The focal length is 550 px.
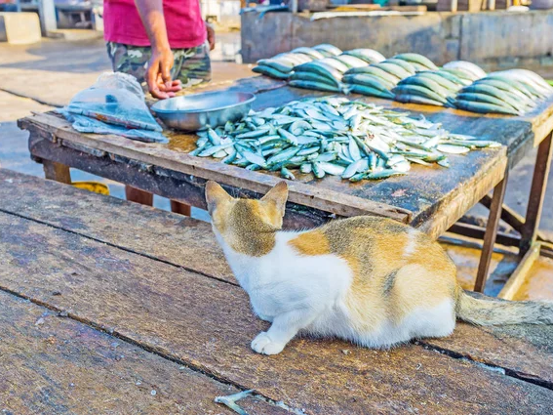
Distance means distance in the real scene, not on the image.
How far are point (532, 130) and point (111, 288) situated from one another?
3.45 m

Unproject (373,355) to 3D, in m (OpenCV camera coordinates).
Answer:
(0.32, 0.49, 1.83)

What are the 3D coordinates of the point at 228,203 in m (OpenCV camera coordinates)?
(-0.17, -0.01, 1.94)

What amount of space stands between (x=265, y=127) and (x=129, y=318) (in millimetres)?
1911

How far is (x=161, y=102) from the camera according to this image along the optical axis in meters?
3.92

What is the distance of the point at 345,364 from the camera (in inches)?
70.1

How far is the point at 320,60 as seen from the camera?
17.6ft

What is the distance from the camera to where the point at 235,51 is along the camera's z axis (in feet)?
52.8

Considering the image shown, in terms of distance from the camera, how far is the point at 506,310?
2.04 meters

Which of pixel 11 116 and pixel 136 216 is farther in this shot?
pixel 11 116

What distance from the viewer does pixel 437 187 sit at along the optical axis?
114 inches

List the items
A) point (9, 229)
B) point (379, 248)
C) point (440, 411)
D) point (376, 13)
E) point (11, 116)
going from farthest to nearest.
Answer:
point (376, 13), point (11, 116), point (9, 229), point (379, 248), point (440, 411)

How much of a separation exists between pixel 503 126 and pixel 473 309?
8.17 feet

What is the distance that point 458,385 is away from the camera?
1.70 metres

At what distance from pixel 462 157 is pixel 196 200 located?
5.41 feet

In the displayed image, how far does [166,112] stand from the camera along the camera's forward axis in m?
3.70

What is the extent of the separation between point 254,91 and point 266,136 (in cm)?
180

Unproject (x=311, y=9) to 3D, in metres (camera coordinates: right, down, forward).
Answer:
(0.83, -4.68, 13.09)

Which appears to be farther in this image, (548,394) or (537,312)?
(537,312)

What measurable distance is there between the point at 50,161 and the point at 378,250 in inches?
117

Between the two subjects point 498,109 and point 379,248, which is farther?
point 498,109

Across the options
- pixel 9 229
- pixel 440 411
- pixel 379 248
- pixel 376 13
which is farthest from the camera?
pixel 376 13

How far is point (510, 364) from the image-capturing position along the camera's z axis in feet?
5.89
